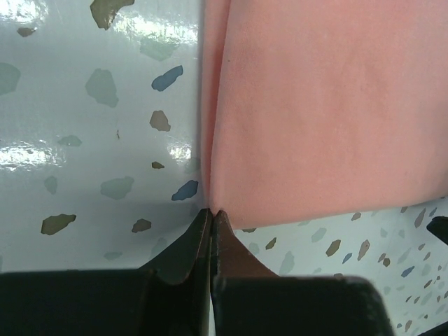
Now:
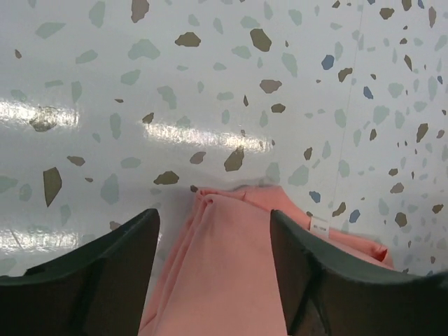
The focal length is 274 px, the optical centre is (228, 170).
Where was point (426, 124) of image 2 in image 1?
out of view
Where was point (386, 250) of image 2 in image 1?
out of view
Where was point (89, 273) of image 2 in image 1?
on the gripper
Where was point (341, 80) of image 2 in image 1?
out of view
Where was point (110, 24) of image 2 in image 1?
out of view
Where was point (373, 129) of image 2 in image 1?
out of view
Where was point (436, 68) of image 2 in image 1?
out of view
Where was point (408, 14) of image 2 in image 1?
out of view
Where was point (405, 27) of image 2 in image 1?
out of view
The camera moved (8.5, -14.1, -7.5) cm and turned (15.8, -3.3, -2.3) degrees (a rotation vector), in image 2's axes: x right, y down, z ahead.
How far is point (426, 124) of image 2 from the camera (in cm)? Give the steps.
In image 1: out of view, so can't triangulate
Depth ≈ 30.6 cm
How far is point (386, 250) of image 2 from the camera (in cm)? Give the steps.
In image 1: out of view, so can't triangulate
Depth ≈ 29.3 cm
